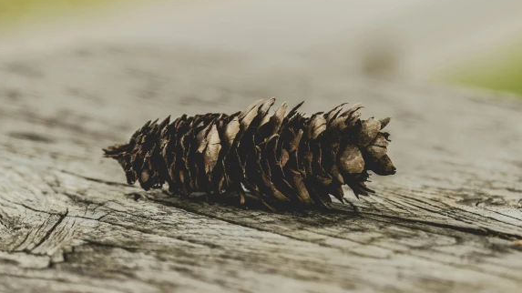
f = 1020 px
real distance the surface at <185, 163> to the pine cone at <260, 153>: 20 mm
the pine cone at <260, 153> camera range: 261 mm
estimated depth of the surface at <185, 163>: 264 mm
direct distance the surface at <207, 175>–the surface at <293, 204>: 24 mm
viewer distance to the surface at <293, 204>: 264 mm
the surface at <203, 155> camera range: 264 mm
